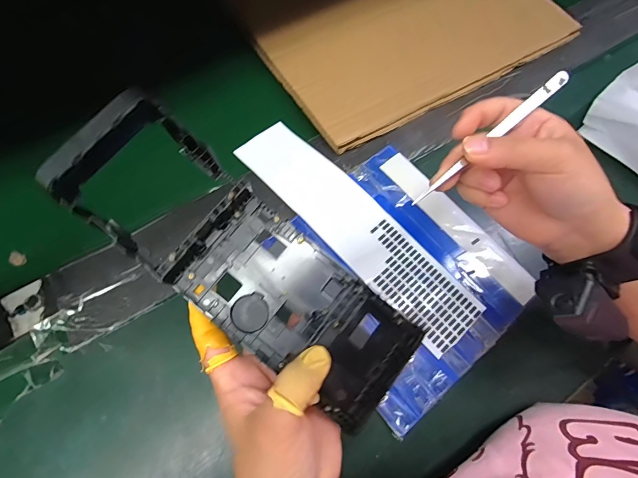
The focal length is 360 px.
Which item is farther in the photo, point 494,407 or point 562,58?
point 562,58

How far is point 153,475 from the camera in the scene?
0.910 ft

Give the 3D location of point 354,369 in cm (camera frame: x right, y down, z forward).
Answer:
(2.2, 7.9, 21.9)

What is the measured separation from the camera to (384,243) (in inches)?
13.52

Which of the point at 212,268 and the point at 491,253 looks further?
the point at 491,253

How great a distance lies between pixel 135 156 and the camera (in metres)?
0.35

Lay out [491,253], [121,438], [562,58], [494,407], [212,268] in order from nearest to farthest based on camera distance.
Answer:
1. [212,268]
2. [121,438]
3. [494,407]
4. [491,253]
5. [562,58]

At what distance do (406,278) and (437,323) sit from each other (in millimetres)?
48

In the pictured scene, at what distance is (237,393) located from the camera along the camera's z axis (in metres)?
0.20

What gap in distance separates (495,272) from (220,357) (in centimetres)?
26.3

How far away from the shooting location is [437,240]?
35.3cm

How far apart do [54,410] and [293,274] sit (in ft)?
0.78

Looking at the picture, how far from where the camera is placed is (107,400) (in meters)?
0.30

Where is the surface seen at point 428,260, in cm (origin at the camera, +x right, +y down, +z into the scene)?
(10.3, 2.0, 33.9)

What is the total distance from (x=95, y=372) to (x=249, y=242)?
19.7cm

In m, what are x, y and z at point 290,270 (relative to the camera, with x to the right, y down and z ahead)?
(-0.018, 0.020, 0.223)

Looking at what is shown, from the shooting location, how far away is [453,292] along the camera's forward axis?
32.8 centimetres

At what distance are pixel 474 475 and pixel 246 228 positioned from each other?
0.22m

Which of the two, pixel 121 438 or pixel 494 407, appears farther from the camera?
pixel 494 407

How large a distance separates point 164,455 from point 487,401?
27.0cm

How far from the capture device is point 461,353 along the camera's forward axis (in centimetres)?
31.2

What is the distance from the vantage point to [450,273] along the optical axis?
0.34 meters

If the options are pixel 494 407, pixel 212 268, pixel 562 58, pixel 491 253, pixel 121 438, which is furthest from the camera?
pixel 562 58
